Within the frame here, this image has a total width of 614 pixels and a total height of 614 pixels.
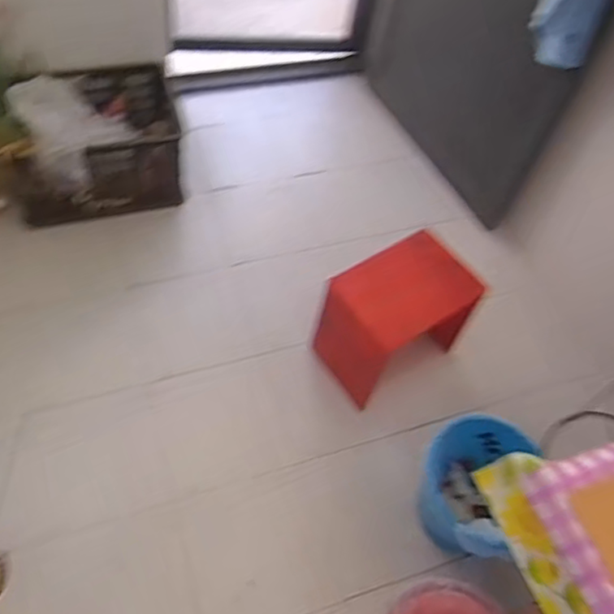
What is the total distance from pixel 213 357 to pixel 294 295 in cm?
29.7

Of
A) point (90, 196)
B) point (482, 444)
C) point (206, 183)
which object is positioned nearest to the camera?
point (482, 444)

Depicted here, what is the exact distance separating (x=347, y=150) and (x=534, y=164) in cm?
60.6

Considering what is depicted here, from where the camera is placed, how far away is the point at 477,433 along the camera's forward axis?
4.762ft

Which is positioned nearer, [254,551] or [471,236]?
[254,551]

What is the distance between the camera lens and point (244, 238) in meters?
2.008

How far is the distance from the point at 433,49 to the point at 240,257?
974mm

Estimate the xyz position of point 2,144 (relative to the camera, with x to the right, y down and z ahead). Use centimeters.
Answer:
(-77.9, -41.6, 151.0)

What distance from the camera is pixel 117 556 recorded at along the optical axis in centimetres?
136.0

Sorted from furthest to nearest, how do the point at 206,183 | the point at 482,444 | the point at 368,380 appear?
the point at 206,183
the point at 368,380
the point at 482,444

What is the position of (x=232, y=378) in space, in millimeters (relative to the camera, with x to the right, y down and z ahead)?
(-212, 194, 1762)

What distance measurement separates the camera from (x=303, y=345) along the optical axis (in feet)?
5.862

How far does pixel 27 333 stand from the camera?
1691mm

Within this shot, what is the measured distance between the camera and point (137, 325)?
178.4 cm

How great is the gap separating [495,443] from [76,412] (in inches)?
41.91

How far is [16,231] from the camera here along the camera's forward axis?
174.2 centimetres

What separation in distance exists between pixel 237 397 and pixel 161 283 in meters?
0.411

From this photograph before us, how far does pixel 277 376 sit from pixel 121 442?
17.82 inches

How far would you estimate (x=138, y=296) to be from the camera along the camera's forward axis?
5.950ft

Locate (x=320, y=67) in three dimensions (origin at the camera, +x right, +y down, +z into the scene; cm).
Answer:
(5.6, -103.8, 258.6)

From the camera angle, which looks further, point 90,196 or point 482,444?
point 90,196

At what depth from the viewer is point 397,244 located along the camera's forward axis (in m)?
1.545

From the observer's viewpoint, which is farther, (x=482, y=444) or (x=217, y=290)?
(x=217, y=290)
